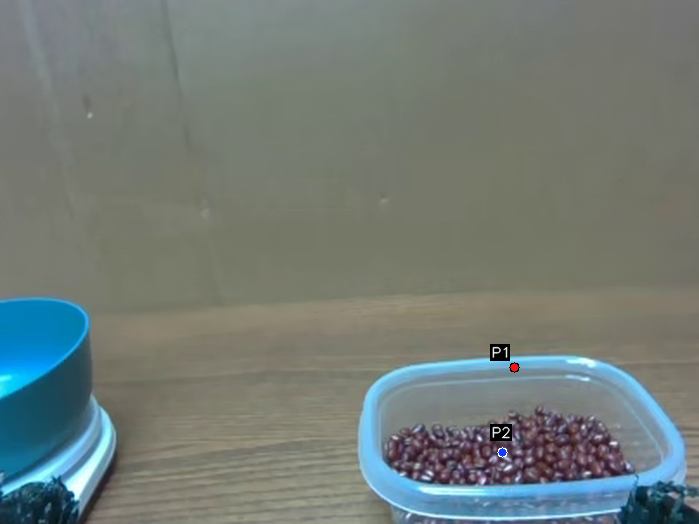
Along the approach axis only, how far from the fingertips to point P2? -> 18.2 cm
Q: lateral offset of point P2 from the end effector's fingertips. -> Right 8.4 cm
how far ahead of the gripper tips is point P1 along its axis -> 23.1 cm
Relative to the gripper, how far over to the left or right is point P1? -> Right 10.0 cm
